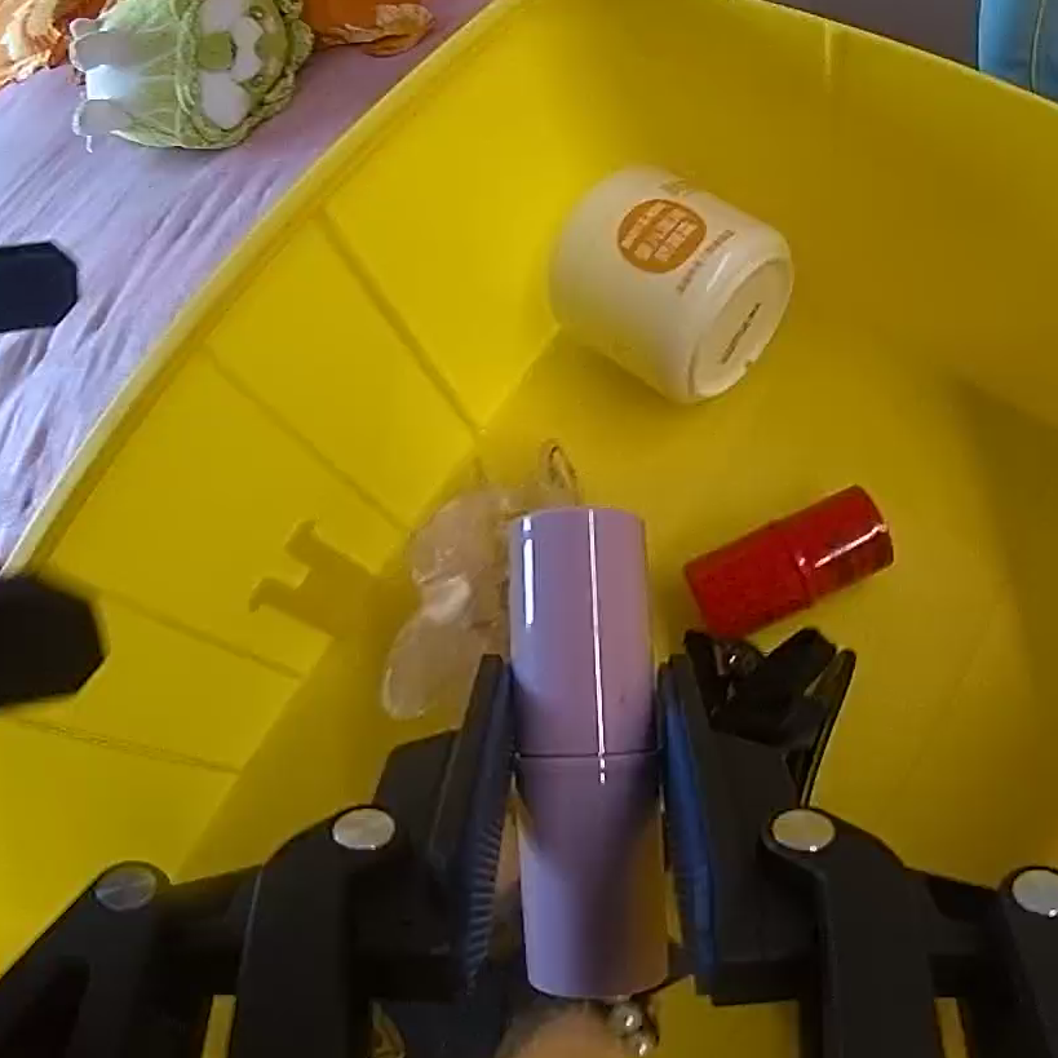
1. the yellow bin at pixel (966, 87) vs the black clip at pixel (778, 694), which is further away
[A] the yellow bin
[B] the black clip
[B]
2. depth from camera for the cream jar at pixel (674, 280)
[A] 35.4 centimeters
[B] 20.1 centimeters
[B]
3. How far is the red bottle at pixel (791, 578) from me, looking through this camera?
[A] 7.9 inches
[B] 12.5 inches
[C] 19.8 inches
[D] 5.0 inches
[A]
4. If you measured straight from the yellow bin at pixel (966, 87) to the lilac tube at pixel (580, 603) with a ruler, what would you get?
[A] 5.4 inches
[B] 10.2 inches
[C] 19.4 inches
[A]
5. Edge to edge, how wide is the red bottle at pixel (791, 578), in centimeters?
2.5 centimeters
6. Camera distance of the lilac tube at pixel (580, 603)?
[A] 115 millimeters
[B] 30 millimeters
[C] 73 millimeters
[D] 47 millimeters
[A]
